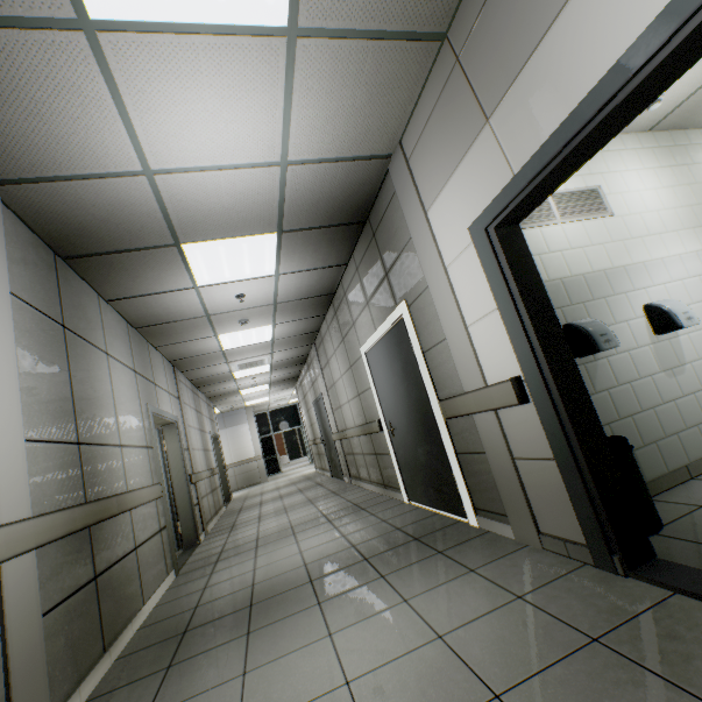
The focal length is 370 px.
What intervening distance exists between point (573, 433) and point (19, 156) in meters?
3.73

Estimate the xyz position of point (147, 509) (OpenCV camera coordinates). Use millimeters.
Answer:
(-2274, 1766, 4215)

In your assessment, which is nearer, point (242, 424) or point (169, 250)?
point (169, 250)

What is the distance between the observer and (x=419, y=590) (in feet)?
8.00

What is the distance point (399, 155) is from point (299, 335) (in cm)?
520

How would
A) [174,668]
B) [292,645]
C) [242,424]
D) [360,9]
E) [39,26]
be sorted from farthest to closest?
[242,424] → [174,668] → [292,645] → [360,9] → [39,26]

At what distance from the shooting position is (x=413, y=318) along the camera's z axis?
12.0 feet

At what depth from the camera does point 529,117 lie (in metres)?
1.90

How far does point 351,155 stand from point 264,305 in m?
3.16

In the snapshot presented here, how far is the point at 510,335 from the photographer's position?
2349mm

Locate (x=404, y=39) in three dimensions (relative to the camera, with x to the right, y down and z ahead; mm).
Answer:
(333, -1935, 2292)

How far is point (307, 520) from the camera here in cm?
562

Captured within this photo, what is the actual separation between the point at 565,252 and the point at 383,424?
9.97 feet

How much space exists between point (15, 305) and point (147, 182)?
4.07 feet

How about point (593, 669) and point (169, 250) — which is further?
point (169, 250)

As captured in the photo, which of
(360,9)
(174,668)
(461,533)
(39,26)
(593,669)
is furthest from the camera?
(461,533)

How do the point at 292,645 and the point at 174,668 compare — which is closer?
the point at 292,645

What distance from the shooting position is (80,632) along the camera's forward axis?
97.1 inches

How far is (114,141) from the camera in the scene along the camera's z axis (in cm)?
243

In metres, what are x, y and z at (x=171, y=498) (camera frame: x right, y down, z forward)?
(-3.00, 2.47, 6.31)

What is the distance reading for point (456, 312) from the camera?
112 inches

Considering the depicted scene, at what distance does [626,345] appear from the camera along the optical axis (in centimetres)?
317

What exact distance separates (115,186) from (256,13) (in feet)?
5.28
